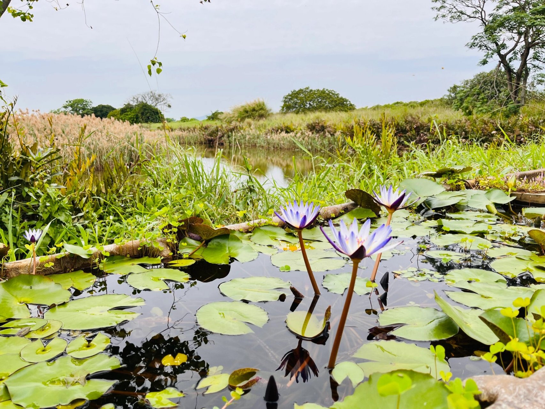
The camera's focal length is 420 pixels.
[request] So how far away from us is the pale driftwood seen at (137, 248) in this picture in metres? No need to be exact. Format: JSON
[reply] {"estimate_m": 2.0}
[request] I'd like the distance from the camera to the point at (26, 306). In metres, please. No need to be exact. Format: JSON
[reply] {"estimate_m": 1.5}
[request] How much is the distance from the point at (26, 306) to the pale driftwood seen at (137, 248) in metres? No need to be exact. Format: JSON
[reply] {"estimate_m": 0.6}
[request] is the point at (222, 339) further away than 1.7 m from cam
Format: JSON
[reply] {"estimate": false}
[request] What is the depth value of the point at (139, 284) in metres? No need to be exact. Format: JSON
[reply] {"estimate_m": 1.7}
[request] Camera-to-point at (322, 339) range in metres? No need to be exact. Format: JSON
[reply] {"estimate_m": 1.3}
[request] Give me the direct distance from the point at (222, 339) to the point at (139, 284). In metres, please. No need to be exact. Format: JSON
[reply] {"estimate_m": 0.5}
